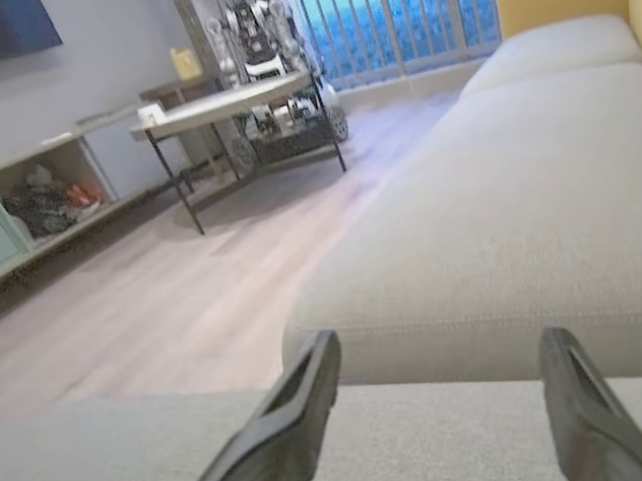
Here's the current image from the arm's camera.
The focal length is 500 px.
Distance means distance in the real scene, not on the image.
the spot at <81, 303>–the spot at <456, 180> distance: 1.69 meters
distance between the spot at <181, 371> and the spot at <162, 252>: 1.05 meters
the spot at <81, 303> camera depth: 2.05 meters
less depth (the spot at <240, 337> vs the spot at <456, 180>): the spot at <456, 180>
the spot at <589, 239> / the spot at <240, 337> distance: 1.03 meters
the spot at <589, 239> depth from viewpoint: 0.50 meters
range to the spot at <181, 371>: 1.32 meters
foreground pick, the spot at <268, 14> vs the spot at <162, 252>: the spot at <162, 252>
